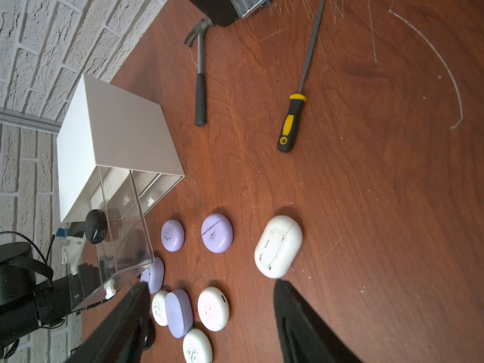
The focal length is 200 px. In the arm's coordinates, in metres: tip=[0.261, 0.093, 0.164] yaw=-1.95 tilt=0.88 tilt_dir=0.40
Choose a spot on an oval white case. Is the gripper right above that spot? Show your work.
Oval white case: pixel (282, 237)
Spot straight below the gripper: (310, 245)
Error right in the image: about -0.021 m
Error up in the image: about 0.008 m
Image right, in the arm's axes = (cos(yaw), sin(yaw)) = (cos(-1.95), sin(-1.95)) = (-0.370, -0.929)
Image up, in the arm's axes = (-sin(yaw), cos(yaw)) = (0.929, -0.370)
Move = error right * image right + error up * image up = -0.021 * (-0.370, -0.929) + 0.008 * (0.929, -0.370) = (0.015, 0.017) m
Target = tip + move = (0.261, 0.093) + (0.015, 0.017) = (0.276, 0.110) m
Length of the move = sqrt(0.015^2 + 0.017^2) = 0.023 m
Lined up (within 0.02 m)? 0.023 >= 0.02, so no
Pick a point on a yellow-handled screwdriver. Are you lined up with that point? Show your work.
Yellow-handled screwdriver: pixel (286, 142)
Spot straight below the gripper: (310, 245)
Error right in the image: about -0.017 m
Error up in the image: about 0.103 m
Image right, in the arm's axes = (cos(yaw), sin(yaw)) = (cos(-1.95), sin(-1.95)) = (-0.370, -0.929)
Image up, in the arm's axes = (-sin(yaw), cos(yaw)) = (0.929, -0.370)
Move = error right * image right + error up * image up = -0.017 * (-0.370, -0.929) + 0.103 * (0.929, -0.370) = (0.102, -0.022) m
Target = tip + move = (0.261, 0.093) + (0.102, -0.022) = (0.363, 0.071) m
Length of the move = sqrt(0.102^2 + (-0.022)^2) = 0.104 m
Lined up (within 0.02 m)? 0.104 >= 0.02, so no
